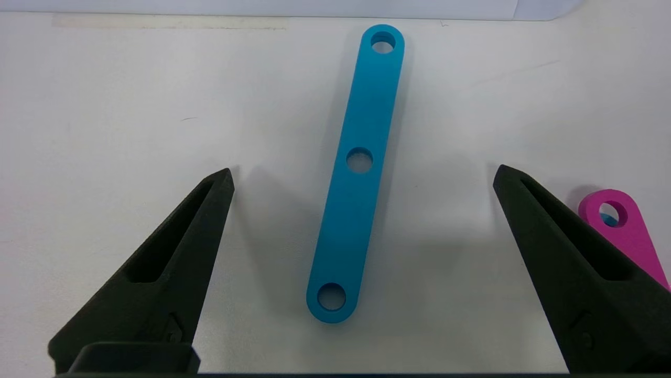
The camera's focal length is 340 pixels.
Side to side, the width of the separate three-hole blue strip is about 0.7in.
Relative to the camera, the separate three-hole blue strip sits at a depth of 4.9in.
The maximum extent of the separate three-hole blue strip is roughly 4.9in.
